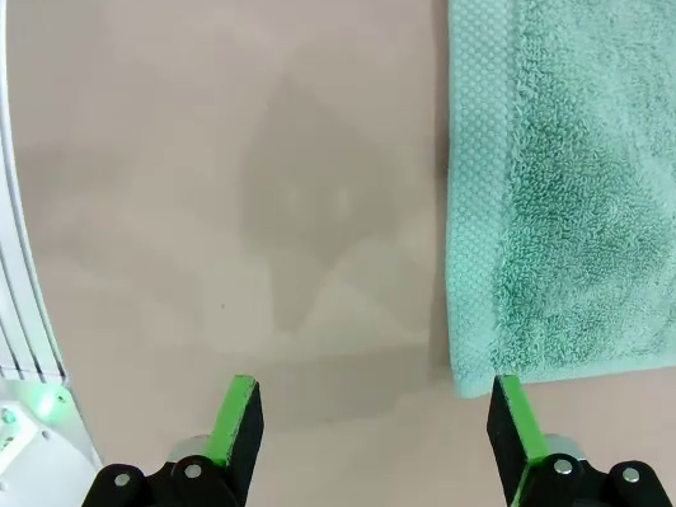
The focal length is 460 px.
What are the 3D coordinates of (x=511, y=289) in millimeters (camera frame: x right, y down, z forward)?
(61, 12, 155)

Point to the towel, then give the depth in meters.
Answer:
(599, 165), 0.137 meters

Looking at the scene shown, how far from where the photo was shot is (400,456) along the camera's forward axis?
0.189m

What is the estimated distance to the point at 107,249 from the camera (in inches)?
6.20

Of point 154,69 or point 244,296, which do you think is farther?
point 244,296

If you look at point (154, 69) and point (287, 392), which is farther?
point (287, 392)

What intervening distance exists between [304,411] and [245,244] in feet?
0.243

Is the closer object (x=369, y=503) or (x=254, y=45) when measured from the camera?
(x=254, y=45)

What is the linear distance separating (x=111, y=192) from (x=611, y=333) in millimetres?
198

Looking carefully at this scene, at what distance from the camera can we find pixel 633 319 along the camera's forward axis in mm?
159

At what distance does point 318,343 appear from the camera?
168mm

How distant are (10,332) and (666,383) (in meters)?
0.492

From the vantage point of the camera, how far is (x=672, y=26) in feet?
0.381

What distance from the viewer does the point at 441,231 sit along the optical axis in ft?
0.493

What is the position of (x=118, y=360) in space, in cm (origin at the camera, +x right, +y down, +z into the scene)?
(-9.3, 4.4, 17.6)

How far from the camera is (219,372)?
0.175 metres

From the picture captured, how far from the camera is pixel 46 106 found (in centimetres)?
13.8

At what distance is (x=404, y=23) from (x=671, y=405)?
21.0 cm
